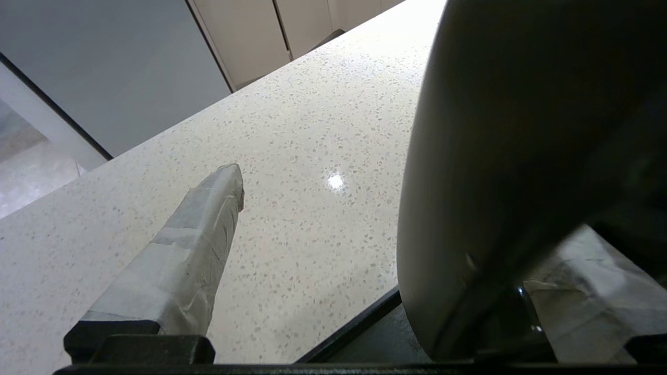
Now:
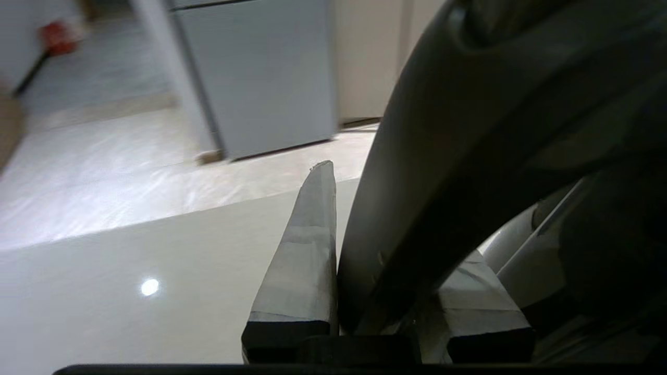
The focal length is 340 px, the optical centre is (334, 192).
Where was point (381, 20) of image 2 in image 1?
out of view
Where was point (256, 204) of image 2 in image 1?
[70, 194]
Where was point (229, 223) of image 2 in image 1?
[35, 232]
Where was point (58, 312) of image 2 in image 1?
out of view
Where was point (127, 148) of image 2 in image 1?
[5, 204]
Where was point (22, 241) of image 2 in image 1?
out of view
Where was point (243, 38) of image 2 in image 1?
[67, 24]
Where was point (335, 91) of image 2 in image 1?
[211, 56]
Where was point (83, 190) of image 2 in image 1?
out of view
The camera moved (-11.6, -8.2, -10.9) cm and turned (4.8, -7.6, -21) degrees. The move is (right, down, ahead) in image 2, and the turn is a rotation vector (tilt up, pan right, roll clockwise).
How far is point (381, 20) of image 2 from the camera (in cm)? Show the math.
Match in image 1: out of view, so can't triangulate
Depth by eye ≈ 149.1 cm
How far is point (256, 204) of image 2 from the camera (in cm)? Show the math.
Match in image 1: (70, 194)
Lens distortion: small
With the camera's turn undone = (70, 194) rotated by (-4.8, 7.6, 21) degrees = (146, 142)
Parallax in x = 146 - 256 = -110 px
Pixels from centre = 146 - 334 = -188 px
Depth = (focal length · move right - pixels from centre · move ahead) / parallax = (340 · (-11.6) - (-188) · (-10.9)) / (-110) = (-3944 - 2049.2) / (-110) = -5993.2 / (-110) = 54.5 cm
